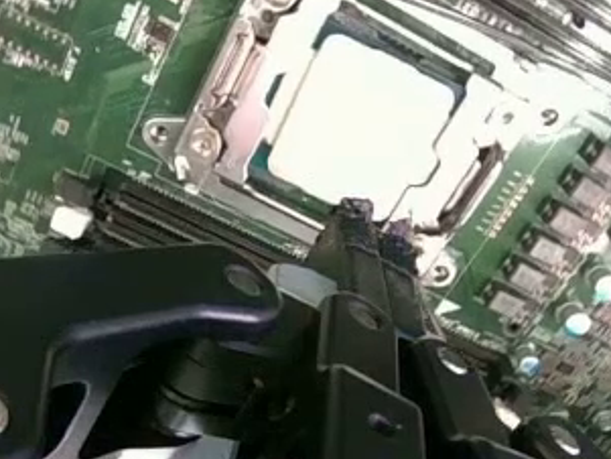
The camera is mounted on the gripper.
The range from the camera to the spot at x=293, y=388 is 10.9 cm.
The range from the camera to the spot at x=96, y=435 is 10.0 cm.
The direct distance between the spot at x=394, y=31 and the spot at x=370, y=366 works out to 12.9 cm.
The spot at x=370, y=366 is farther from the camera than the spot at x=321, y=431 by 2.0 cm.
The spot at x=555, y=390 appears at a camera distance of 26.8 cm.
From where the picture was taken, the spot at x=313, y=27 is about 21.2 cm away.
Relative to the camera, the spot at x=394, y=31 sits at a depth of 21.5 cm.
